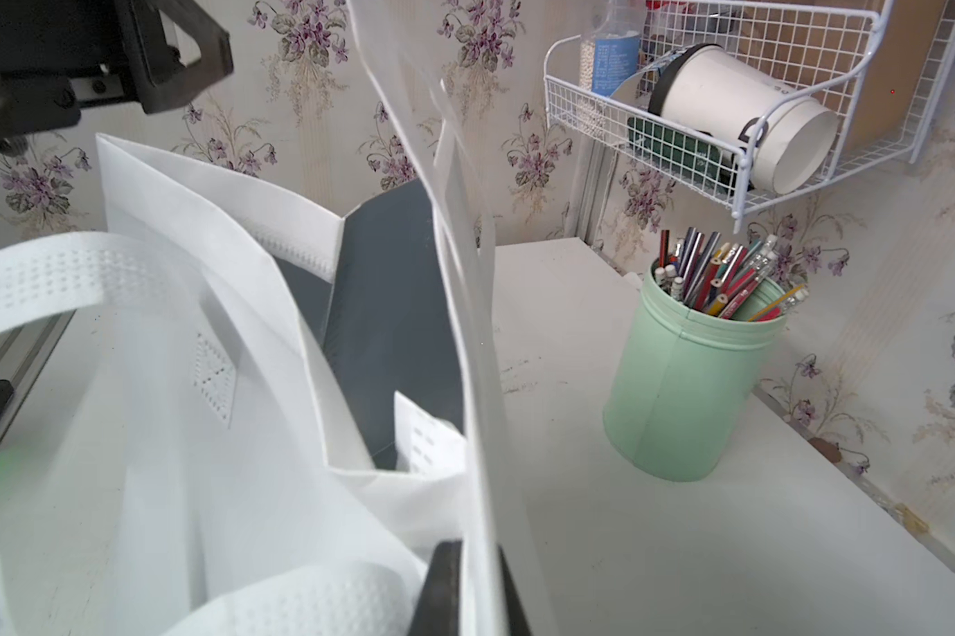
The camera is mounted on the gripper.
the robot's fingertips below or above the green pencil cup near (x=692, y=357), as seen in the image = Below.
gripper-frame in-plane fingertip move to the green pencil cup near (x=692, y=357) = 170 millimetres to the right and 101 millimetres down.
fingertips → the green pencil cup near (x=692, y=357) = 303 millimetres.
